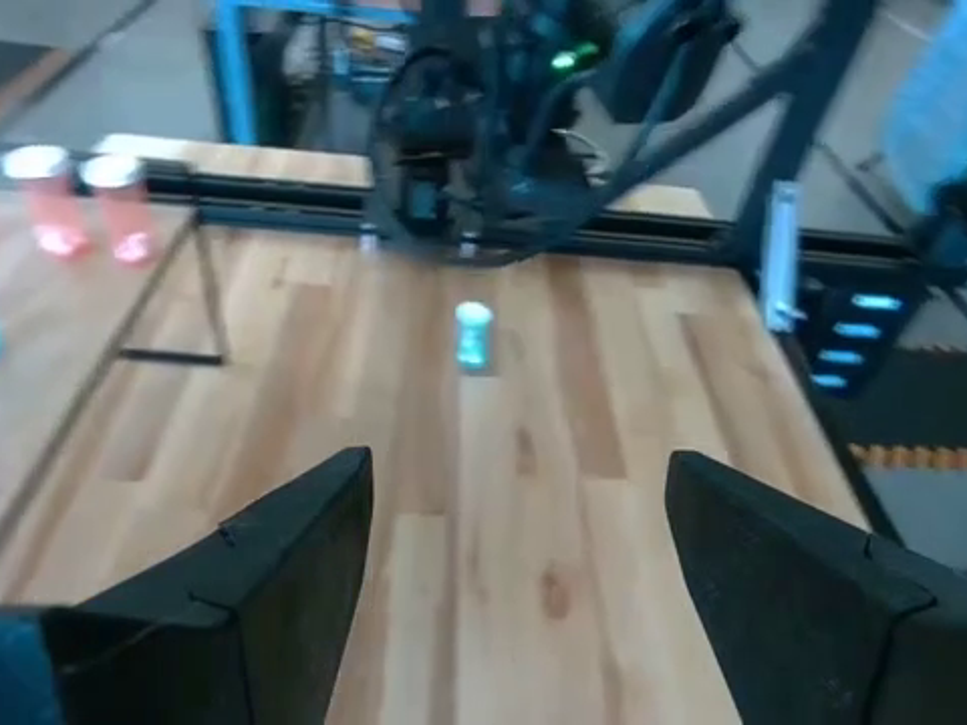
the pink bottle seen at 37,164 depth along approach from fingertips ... 11.2 inches
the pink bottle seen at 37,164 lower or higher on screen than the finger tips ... Higher
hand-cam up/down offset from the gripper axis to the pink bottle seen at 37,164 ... Up: 1.5 inches
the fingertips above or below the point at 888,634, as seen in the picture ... Above
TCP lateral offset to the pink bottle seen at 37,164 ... Left: 10.2 inches
